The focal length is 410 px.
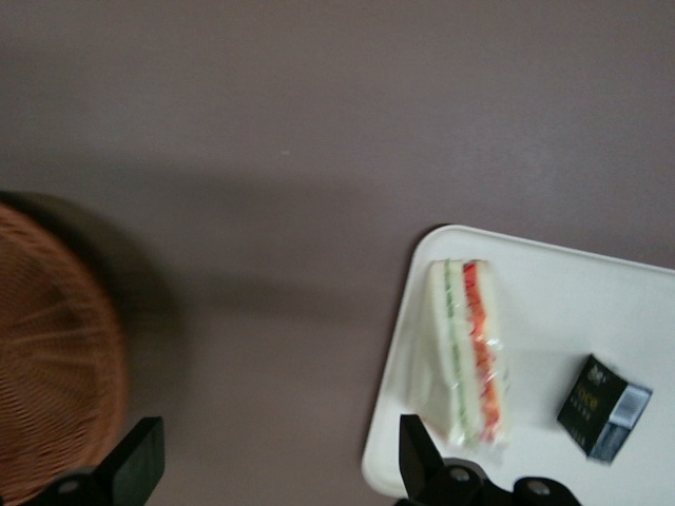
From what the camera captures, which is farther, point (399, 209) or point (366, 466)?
point (366, 466)

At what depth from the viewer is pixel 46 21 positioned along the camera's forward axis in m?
0.330

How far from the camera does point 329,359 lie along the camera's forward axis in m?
0.380

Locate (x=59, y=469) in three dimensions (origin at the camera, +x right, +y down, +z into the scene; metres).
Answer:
(-0.254, 0.191, 0.368)

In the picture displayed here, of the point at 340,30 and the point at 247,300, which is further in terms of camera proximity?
the point at 247,300

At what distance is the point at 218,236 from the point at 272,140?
3.76 inches

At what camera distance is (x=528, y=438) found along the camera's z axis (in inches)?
15.34

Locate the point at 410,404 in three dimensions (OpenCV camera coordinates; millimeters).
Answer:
(65, 135, 377)

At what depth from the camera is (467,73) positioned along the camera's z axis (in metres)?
0.328

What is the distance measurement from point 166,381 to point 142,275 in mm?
104

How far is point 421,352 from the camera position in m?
0.359

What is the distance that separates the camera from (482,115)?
334mm

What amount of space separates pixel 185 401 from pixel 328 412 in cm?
13.9

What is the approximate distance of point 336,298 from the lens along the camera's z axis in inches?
14.50

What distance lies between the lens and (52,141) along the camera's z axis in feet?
1.140

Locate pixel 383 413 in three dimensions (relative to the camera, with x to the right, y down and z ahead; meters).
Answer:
(0.040, 0.146, 0.384)

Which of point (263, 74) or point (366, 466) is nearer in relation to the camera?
point (263, 74)

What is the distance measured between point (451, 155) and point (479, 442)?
222mm

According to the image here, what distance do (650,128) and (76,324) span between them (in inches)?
20.28

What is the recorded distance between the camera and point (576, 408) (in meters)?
0.367

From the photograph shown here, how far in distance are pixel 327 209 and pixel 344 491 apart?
0.282m
